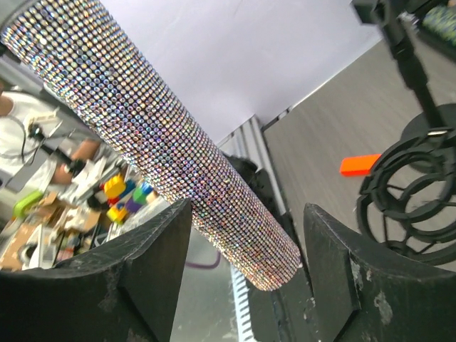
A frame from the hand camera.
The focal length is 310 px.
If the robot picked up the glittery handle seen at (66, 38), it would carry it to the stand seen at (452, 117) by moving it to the right in the frame.
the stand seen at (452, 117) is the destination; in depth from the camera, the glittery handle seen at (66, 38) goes farther
